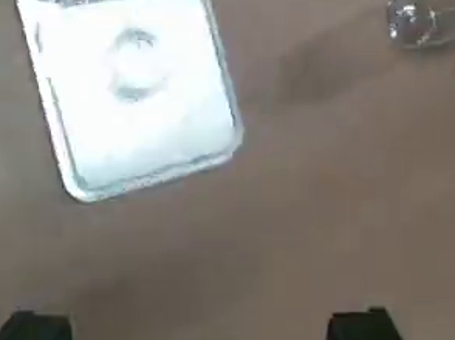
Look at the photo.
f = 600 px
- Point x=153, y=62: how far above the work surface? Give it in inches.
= 0.8
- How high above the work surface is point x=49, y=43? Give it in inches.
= 0.7
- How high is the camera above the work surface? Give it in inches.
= 19.6
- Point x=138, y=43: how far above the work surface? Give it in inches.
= 0.8
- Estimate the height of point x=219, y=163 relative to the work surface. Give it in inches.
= 0.0
